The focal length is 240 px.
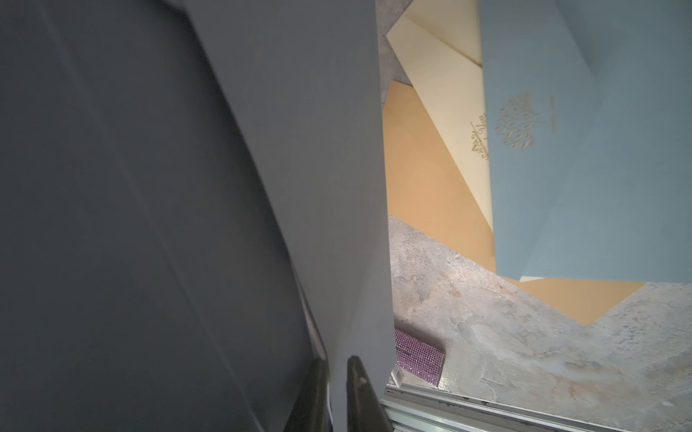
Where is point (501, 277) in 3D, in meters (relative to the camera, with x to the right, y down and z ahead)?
(0.153, 0.042, 0.222)

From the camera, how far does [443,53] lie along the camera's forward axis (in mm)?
181

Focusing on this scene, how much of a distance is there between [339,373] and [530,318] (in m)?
0.211

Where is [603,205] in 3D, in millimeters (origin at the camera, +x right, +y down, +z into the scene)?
(179, -15, 161)

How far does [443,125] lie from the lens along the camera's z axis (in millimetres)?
201

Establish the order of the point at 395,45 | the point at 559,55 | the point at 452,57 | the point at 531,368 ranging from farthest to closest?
the point at 531,368, the point at 395,45, the point at 452,57, the point at 559,55

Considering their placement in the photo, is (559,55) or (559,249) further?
(559,249)

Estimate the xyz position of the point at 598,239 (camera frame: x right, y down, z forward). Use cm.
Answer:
(18.4, 0.7, 16.8)

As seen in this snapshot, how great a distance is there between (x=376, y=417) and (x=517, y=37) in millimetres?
213

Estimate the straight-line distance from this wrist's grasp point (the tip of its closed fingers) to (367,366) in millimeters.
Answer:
42

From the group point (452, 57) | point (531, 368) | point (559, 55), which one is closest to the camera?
point (559, 55)

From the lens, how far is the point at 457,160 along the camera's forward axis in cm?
20.5

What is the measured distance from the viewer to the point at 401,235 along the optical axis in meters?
0.271

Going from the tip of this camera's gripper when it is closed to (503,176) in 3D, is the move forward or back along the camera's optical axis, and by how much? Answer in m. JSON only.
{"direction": "forward", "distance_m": 0.093}

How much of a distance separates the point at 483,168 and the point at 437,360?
0.205 m

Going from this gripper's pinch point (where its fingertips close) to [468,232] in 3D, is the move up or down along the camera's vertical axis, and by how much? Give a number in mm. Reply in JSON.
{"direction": "up", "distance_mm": 47}

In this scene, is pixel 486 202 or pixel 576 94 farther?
pixel 486 202

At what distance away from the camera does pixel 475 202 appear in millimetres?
209

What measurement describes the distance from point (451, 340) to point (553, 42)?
0.267 meters

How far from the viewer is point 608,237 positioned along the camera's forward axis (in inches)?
6.50

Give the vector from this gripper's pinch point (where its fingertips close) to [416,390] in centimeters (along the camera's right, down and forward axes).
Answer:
(12.2, 17.5, 26.9)

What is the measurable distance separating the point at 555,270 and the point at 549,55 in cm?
14.2

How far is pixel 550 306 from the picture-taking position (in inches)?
8.12

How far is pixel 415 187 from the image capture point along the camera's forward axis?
0.237 meters

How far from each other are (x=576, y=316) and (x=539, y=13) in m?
0.208

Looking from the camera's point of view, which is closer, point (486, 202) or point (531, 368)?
point (486, 202)

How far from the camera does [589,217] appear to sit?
0.548 ft
